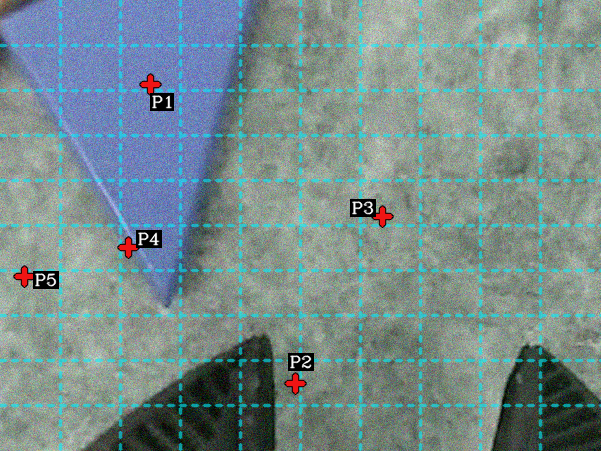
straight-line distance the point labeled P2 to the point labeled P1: 2 in
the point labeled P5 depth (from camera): 5 in
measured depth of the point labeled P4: 5 in
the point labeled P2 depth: 5 in
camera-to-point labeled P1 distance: 5 in
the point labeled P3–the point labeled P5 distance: 2 in
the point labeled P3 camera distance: 5 in
